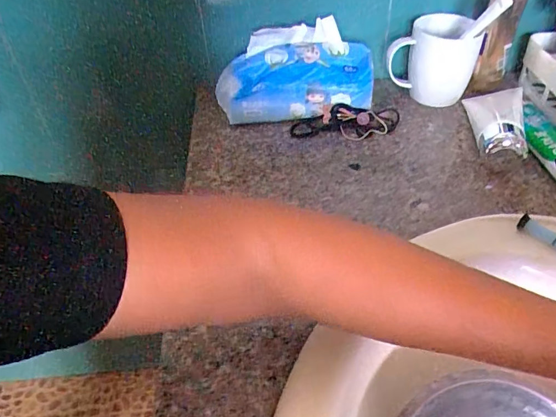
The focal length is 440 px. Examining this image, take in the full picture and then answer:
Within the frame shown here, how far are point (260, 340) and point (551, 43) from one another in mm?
555

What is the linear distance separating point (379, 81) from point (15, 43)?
18.44 inches

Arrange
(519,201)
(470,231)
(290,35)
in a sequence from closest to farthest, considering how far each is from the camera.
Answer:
(470,231), (519,201), (290,35)

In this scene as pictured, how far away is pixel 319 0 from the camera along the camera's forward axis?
2.440 ft

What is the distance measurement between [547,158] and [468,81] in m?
0.17

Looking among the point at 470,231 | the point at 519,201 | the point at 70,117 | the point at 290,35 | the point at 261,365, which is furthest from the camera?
the point at 70,117

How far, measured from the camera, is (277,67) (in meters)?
0.54

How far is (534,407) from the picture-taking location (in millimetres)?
357

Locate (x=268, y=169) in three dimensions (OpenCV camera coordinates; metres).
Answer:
(-0.010, -0.045, 0.510)

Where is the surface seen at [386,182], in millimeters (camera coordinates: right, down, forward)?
(120, -28, 476)

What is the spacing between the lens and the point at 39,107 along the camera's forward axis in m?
0.67

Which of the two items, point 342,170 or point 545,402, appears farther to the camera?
point 342,170

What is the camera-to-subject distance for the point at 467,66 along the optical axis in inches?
21.82

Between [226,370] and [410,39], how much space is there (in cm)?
43.9

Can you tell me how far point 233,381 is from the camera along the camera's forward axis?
326 millimetres

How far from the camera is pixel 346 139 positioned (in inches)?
21.16

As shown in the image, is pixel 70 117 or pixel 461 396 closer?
pixel 461 396

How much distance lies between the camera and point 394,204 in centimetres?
45.3

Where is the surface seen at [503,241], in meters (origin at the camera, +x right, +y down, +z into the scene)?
(0.205, 0.030, 0.387)

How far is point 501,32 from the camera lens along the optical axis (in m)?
0.54

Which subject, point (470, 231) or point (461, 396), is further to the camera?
point (470, 231)

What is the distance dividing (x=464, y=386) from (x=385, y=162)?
0.25 m

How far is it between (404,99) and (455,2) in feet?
0.64
